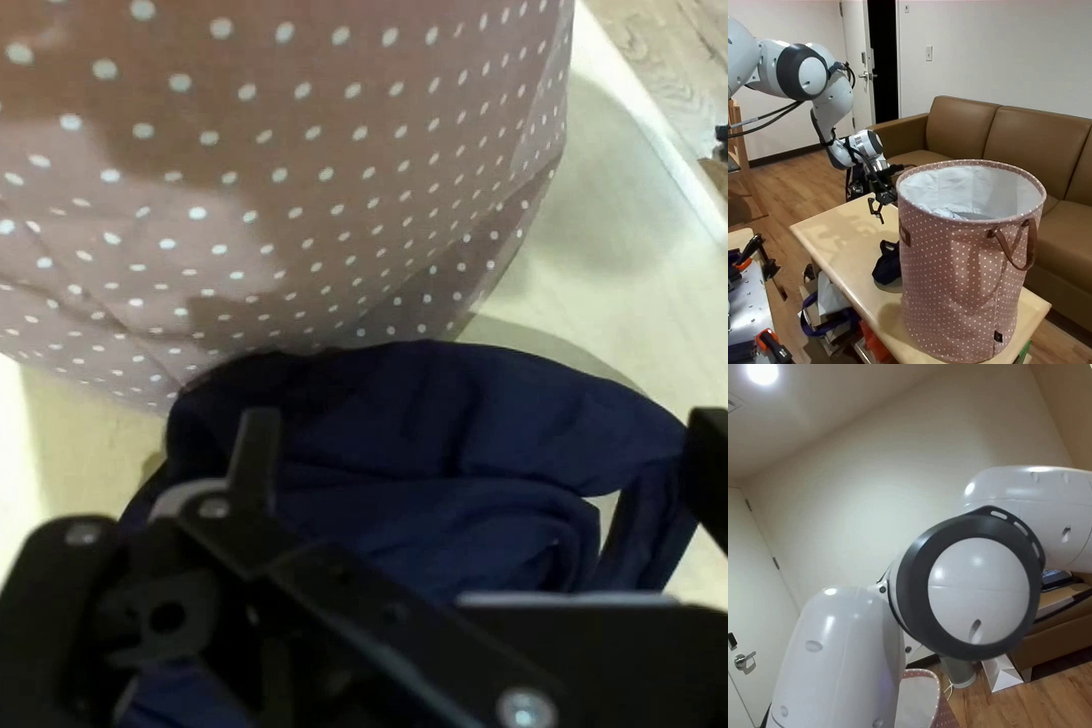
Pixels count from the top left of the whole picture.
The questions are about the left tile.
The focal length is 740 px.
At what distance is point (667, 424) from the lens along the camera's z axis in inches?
13.38

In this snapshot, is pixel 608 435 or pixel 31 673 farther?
pixel 608 435

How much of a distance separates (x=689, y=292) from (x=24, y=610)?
1.284ft

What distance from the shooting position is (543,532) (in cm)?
31.1

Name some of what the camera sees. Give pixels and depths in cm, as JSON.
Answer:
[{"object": "cloth", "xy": [425, 415], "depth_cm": 30.6}]

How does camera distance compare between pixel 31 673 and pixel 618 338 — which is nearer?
pixel 31 673

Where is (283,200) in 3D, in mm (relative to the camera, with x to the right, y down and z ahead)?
(-25, -50, 226)

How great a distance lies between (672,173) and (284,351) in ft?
0.86

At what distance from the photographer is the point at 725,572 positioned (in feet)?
1.17

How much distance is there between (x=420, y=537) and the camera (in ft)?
0.94

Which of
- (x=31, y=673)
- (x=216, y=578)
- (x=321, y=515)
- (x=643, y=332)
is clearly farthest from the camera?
(x=643, y=332)

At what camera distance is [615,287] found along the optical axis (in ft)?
1.36

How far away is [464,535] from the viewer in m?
0.29

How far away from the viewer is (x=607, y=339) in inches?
15.93

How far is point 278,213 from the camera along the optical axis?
231mm

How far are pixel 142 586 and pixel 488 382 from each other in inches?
8.93

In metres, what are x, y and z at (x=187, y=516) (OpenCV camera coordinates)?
(-0.027, 0.023, 0.113)

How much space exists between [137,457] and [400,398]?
0.591 feet
